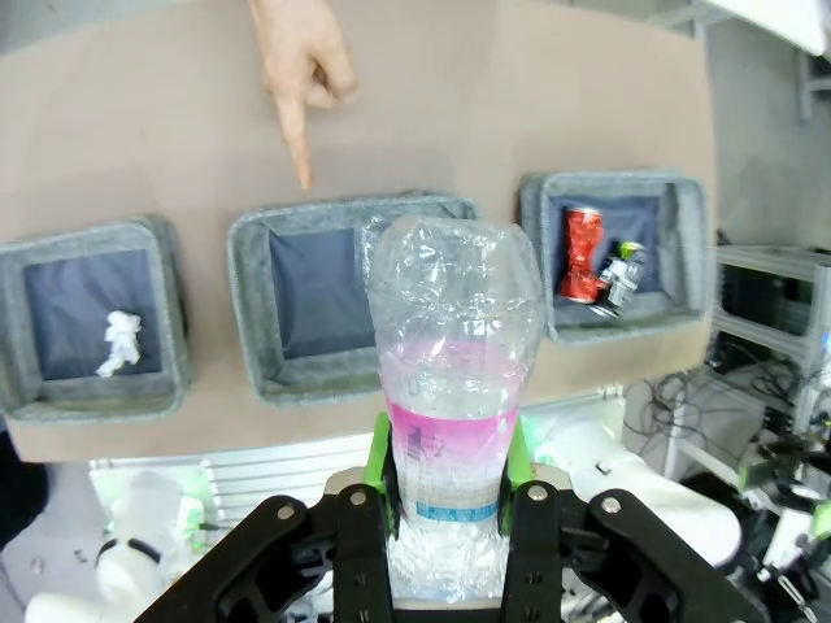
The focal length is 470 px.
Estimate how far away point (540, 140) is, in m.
0.607
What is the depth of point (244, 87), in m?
0.498
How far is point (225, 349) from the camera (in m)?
0.568
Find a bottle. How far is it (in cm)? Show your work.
Location: (455, 284)
Edges: (380, 369), (528, 374)
Size in the image = √((528 − 380)² + (374 − 369)²) = 148 px
True size ≈ 3.5 cm
Depth = focal length × true size / size in the image = 470 × 3.5 / 148 = 11.1 cm
